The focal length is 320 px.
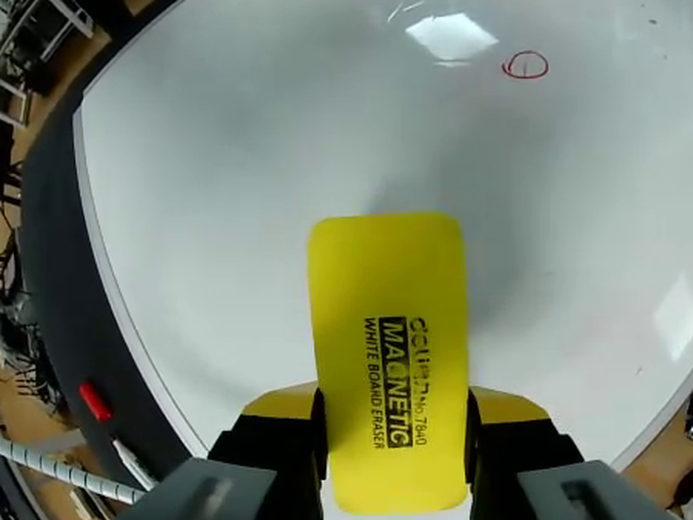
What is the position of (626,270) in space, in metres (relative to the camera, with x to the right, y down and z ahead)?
(0.170, 0.008, 0.145)

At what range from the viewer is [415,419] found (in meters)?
0.09

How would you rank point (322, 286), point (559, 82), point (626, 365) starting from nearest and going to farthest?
point (322, 286)
point (626, 365)
point (559, 82)

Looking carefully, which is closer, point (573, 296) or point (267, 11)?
point (573, 296)

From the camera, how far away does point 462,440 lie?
0.08m

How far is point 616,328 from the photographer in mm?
143

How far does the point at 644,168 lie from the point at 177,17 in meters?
0.44

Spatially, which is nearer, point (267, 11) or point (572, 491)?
point (572, 491)

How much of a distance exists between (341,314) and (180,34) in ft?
1.04

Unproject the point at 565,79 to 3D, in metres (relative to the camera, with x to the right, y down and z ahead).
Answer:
(0.148, -0.128, 0.162)

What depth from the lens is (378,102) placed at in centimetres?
18.3

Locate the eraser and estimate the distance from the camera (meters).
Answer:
(388, 336), 0.090 meters

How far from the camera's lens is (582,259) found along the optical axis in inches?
5.97

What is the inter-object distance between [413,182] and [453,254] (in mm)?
91

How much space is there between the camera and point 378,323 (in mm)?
91

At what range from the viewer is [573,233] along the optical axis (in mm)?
154

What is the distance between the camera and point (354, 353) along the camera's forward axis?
0.09m

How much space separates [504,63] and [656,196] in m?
0.14
